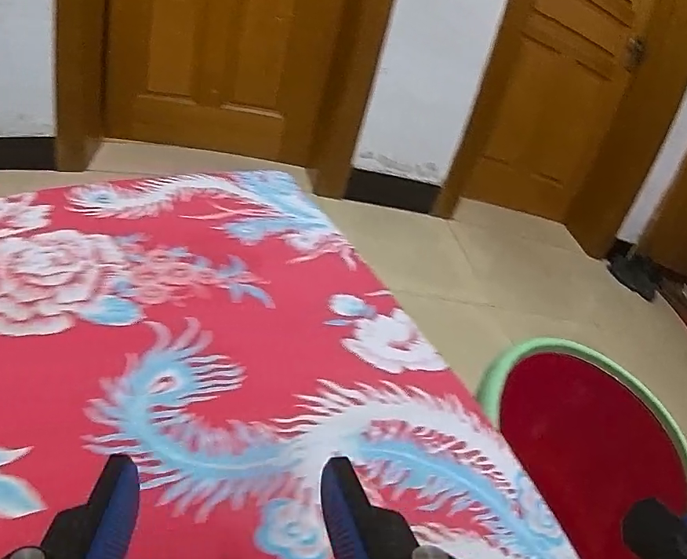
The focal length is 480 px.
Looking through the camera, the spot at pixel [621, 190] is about 189.8 cm away.
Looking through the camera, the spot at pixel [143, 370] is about 24.5 cm away.
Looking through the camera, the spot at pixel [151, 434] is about 21.5 cm away.
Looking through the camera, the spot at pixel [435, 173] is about 169.7 cm away.
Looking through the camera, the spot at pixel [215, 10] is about 141.8 cm away.
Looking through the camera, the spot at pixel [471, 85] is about 149.5 cm away.
